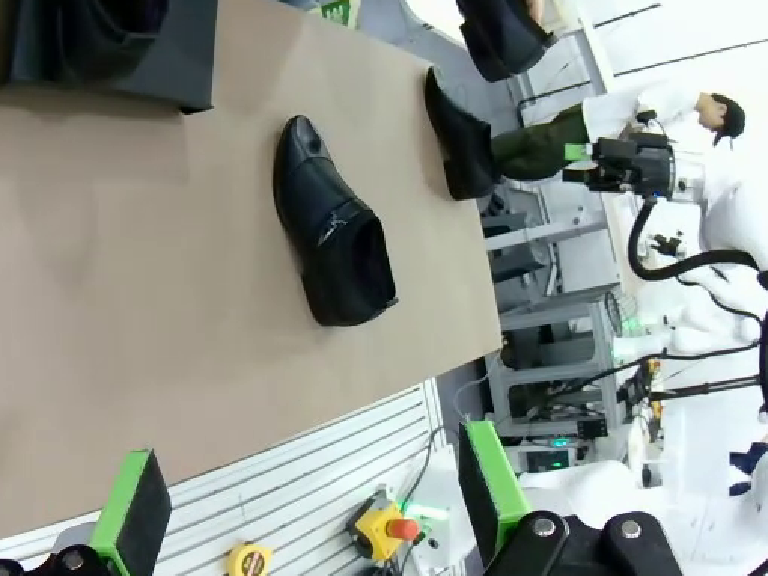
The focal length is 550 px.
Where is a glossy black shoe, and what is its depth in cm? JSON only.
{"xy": [336, 232], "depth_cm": 61.9}
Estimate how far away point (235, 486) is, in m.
0.72
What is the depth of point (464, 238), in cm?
100.0
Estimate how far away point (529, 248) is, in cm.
275.5
